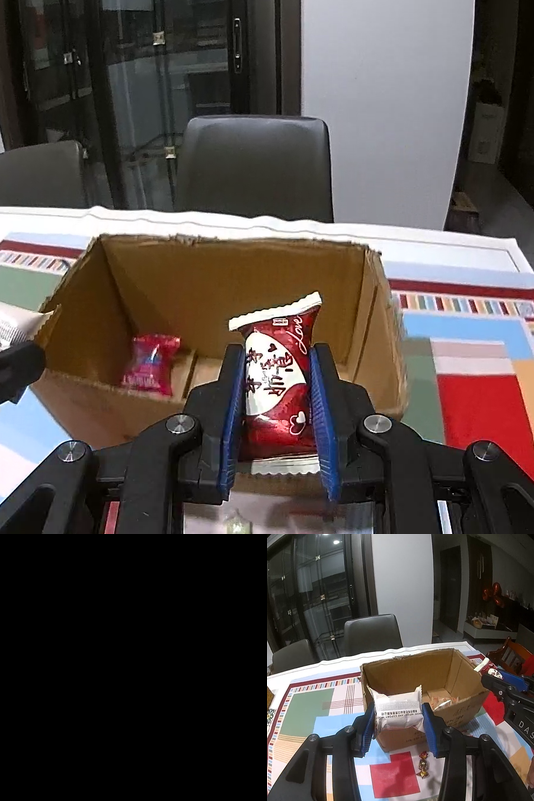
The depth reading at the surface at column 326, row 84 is 44 inches.
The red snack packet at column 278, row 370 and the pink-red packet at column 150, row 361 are 10 inches apart.
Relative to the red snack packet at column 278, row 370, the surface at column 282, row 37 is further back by 37 inches.
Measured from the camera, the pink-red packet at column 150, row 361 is 13 inches away.
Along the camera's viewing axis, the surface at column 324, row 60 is 42 inches out.
